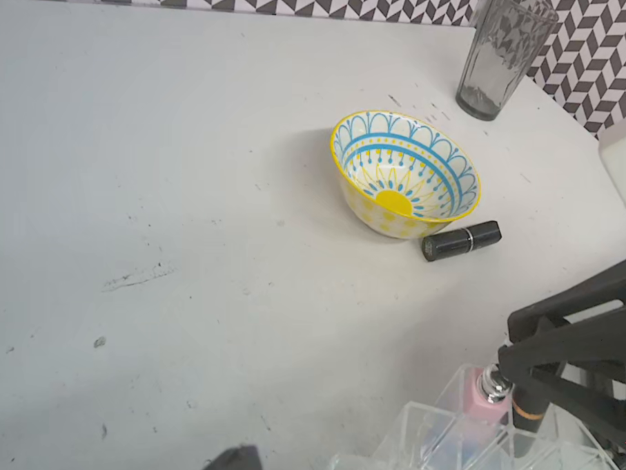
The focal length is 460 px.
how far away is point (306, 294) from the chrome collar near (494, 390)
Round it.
Approximately 14 centimetres.

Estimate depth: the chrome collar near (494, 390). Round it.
Approximately 22 centimetres.

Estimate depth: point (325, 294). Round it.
Approximately 33 centimetres.

